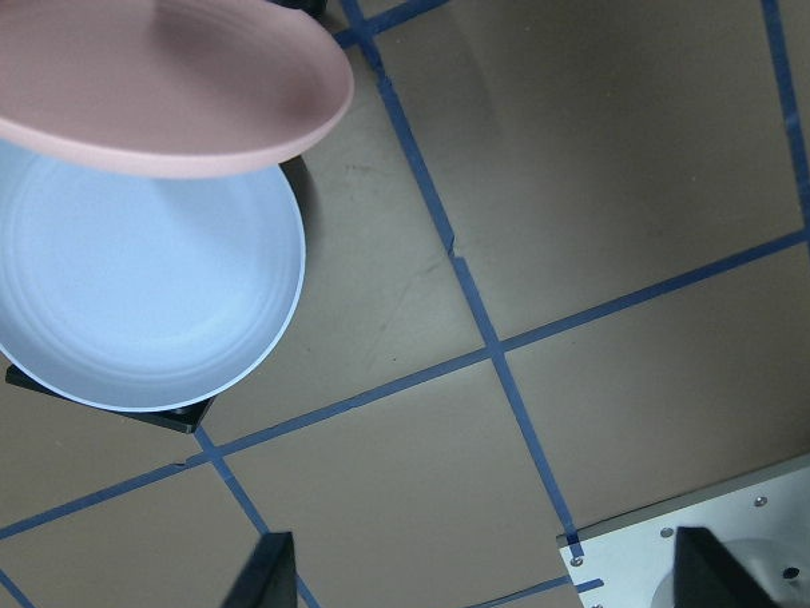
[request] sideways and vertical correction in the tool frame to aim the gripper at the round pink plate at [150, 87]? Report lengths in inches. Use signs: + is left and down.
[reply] [5.3, -5.8]
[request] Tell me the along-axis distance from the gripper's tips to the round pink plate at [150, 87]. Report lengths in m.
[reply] 0.125
